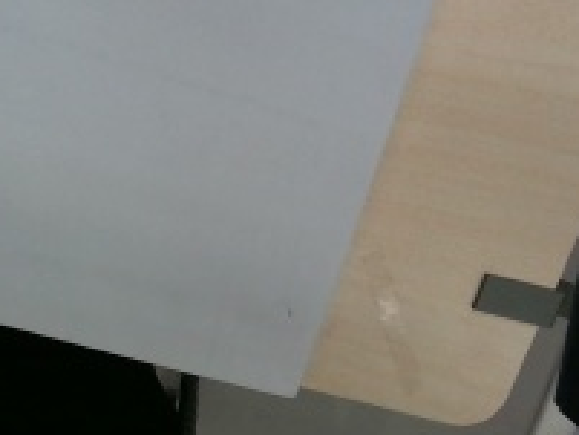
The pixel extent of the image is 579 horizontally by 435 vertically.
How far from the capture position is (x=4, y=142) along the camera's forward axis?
0.319m

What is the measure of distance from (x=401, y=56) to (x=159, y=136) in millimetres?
132

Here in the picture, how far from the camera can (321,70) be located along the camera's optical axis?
33.4 centimetres

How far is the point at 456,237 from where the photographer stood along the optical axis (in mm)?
385

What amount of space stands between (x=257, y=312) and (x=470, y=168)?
148mm

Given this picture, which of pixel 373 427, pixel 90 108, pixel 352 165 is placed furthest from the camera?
pixel 373 427

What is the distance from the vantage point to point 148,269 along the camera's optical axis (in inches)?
13.42

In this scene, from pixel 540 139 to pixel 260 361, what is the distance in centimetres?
20.4

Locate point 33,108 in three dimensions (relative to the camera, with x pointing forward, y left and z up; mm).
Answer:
(318, 135, 58)

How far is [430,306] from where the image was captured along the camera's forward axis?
0.391 metres

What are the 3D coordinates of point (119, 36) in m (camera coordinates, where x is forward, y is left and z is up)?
(0.317, 0.087, 0.093)

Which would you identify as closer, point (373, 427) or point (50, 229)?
point (50, 229)

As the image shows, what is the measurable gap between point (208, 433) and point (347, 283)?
3.211 feet

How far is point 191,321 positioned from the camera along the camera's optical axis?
1.147 ft

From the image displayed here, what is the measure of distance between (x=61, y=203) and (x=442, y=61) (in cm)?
22.3

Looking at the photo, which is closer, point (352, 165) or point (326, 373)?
point (352, 165)

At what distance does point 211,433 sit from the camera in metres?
1.252

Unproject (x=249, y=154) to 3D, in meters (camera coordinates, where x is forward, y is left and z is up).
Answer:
(0.337, 0.023, 0.034)

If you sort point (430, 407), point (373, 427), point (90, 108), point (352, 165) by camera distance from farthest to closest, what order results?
point (373, 427)
point (430, 407)
point (352, 165)
point (90, 108)

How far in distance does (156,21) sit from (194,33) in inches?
0.78

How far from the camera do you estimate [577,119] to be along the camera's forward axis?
37.9 centimetres

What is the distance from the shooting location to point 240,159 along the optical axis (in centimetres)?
33.7
